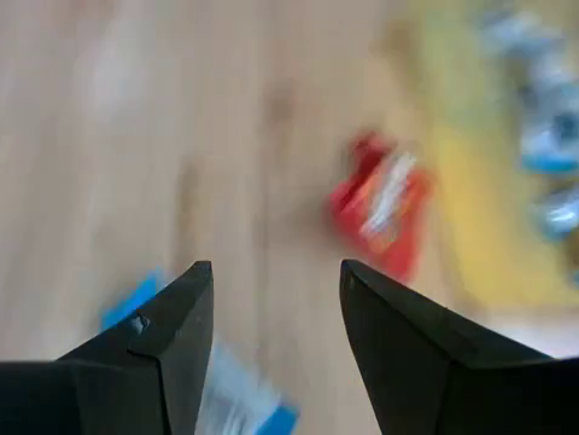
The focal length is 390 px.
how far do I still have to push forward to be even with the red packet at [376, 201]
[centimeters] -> 11.6 cm.
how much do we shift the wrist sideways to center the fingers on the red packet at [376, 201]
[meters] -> Right by 0.061 m.
